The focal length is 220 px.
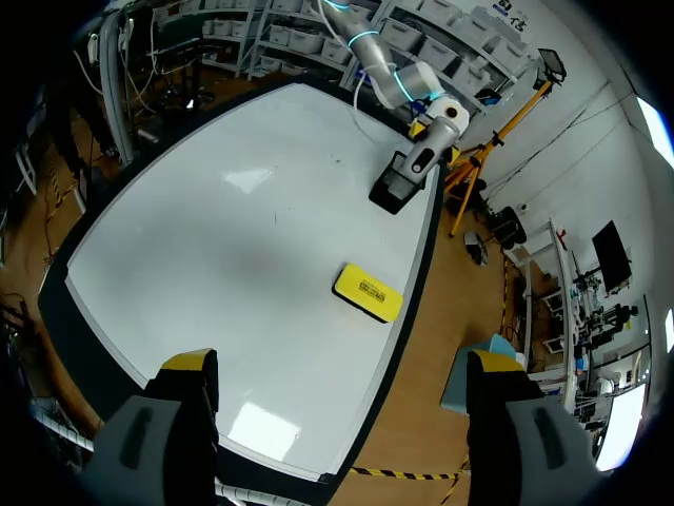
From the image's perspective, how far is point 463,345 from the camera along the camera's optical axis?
1356mm

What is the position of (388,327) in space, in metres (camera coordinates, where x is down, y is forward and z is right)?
(0.113, 0.348, 0.075)

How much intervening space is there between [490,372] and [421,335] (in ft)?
4.45

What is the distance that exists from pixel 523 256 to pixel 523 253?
7.4 cm

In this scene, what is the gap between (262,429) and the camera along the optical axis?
217mm

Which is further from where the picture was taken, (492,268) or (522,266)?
(522,266)

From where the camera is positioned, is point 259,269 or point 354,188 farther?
point 354,188

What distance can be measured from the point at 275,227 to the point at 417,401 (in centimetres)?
128.6

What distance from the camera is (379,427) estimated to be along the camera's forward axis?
94.2 cm

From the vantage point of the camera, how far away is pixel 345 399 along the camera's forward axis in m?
0.28

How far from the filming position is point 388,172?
0.40 m

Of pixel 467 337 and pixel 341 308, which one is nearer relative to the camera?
pixel 341 308

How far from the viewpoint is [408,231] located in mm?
455

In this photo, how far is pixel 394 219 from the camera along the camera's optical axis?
1.490 feet

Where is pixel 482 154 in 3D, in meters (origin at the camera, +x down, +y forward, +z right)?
(-0.850, 1.406, 1.149)

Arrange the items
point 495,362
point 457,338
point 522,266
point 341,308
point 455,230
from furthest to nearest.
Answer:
point 522,266 > point 455,230 > point 457,338 > point 341,308 > point 495,362

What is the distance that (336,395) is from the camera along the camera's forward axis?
0.27 m

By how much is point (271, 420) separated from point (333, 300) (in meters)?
0.20

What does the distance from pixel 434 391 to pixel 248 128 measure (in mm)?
1570

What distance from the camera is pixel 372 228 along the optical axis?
16.62 inches

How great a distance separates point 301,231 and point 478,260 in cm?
193.5

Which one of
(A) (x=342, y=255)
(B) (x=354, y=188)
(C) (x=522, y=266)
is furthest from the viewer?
(C) (x=522, y=266)

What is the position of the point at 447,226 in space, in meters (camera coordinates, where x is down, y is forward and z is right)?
(-0.287, 1.816, 0.933)
